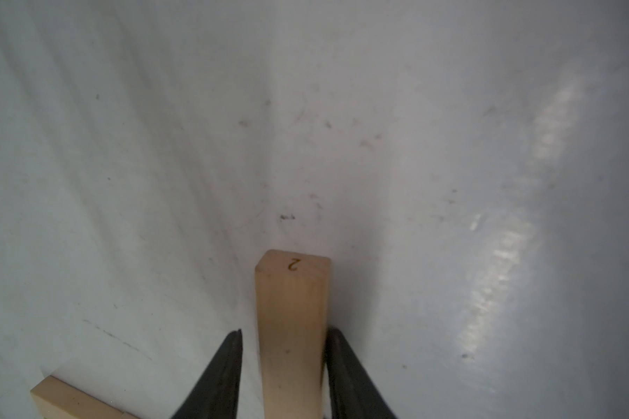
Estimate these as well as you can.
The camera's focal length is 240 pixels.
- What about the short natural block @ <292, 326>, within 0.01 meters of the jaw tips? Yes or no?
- No.
